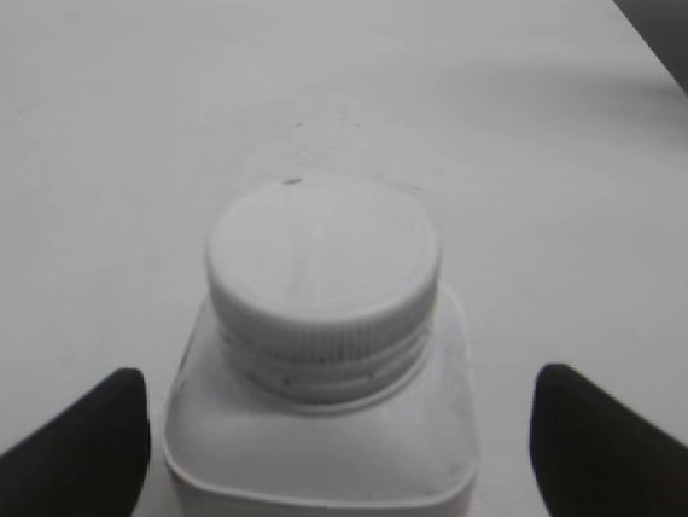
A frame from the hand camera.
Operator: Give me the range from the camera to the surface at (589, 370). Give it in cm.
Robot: 20.3
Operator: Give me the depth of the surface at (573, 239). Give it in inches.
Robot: 10.0
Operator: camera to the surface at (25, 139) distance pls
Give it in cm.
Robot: 27.8
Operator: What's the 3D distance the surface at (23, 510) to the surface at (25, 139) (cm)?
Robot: 24.7
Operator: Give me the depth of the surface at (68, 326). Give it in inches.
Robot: 7.9
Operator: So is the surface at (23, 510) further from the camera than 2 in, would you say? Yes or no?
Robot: Yes
